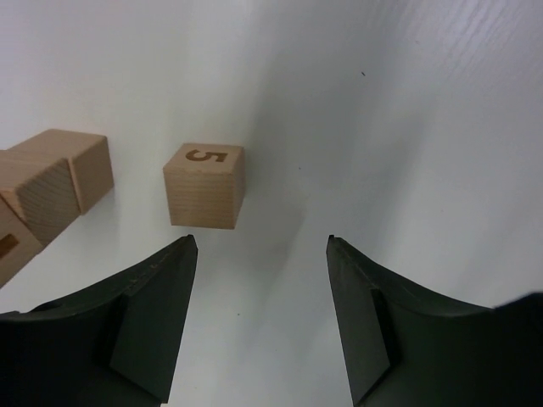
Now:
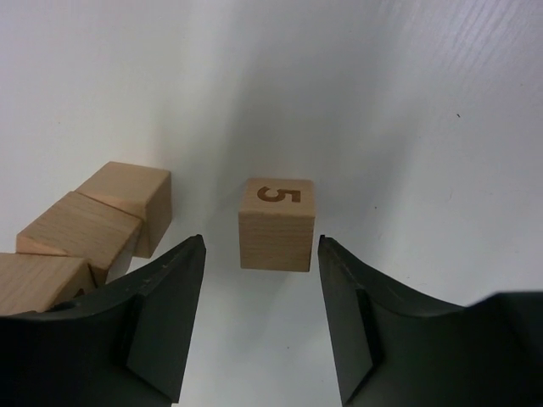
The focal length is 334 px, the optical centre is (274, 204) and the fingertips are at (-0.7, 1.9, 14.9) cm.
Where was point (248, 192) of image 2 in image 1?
[177, 153]
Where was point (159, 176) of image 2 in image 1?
[93, 140]
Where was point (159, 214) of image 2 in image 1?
[93, 174]
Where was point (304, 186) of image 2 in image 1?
[233, 150]
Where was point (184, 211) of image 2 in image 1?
[122, 173]
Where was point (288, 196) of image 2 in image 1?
[214, 157]
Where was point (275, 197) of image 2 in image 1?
[201, 158]
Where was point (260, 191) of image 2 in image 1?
[189, 152]
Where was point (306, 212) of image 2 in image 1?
[226, 169]
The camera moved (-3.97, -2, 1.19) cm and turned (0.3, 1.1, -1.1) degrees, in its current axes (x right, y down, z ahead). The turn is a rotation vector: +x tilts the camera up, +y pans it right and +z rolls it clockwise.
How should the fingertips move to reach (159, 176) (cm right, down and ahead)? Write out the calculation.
Match in image 1: (93, 140)
Lens distortion: small
With the camera's turn undone = (93, 140) rotated by (-0.3, -1.1, 1.1) degrees = (86, 138)
Shift in x = 86 - 159 = -73 px
Pixels from centre = 86 - 274 = -188 px
Depth = (focal length * move right - pixels from centre * move ahead) / shift = (334 * (-3.97) - (-188) * 1.19) / (-73) = (-1325.98 - (-223.72)) / (-73) = -1102.26 / (-73) = 15.1 cm
Right of the camera = (x - centre x) * depth / focal length = (159 - 274) * 15.1 / 334 = -5.2 cm
Down from the camera = (y - centre y) * depth / focal length = (176 - 204) * 15.1 / 334 = -1.3 cm
From the fingertips = (right, down, depth) - fingertips = (-5.2, -1.3, 15.1) - (-0.7, 1.9, 14.9) = (-4.5, -3.2, 0.2) cm
Is that point where the fingertips would close? no
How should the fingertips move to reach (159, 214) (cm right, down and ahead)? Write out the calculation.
Match in image 1: (93, 174)
Lens distortion: small
With the camera's turn undone = (93, 174) rotated by (-0.3, -1.1, 1.1) degrees = (85, 172)
Shift in x = 85 - 159 = -74 px
Pixels from centre = 85 - 274 = -189 px
Depth = (focal length * move right - pixels from centre * move ahead) / shift = (334 * (-3.97) - (-189) * 1.19) / (-74) = (-1325.98 - (-224.91)) / (-74) = -1101.07 / (-74) = 14.9 cm
Right of the camera = (x - centre x) * depth / focal length = (159 - 274) * 14.9 / 334 = -5.1 cm
Down from the camera = (y - centre y) * depth / focal length = (214 - 204) * 14.9 / 334 = 0.4 cm
From the fingertips = (right, down, depth) - fingertips = (-5.1, 0.4, 14.9) - (-0.7, 1.9, 14.9) = (-4.4, -1.5, 0.0) cm
Is that point where the fingertips would close? maybe
